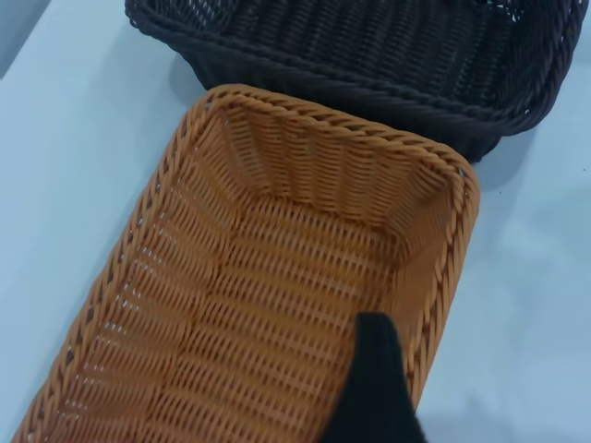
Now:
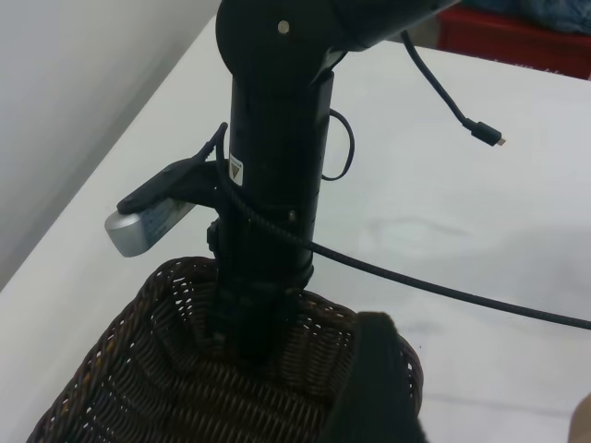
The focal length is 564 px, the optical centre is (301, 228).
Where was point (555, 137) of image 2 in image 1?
out of view
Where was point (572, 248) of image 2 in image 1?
out of view
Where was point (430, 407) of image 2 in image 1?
[486, 220]
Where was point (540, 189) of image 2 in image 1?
out of view
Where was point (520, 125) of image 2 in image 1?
out of view
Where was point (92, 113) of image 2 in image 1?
out of view
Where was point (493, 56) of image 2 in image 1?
out of view
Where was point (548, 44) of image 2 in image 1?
out of view
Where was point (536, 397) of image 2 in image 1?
out of view
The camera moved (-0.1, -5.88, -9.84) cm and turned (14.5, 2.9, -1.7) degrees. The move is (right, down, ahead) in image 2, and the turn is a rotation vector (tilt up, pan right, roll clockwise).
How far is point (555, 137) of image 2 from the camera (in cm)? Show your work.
In image 1: out of view, so can't triangulate
Depth ≈ 74.1 cm
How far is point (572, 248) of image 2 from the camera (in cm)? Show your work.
In image 1: out of view, so can't triangulate
Depth ≈ 64.0 cm
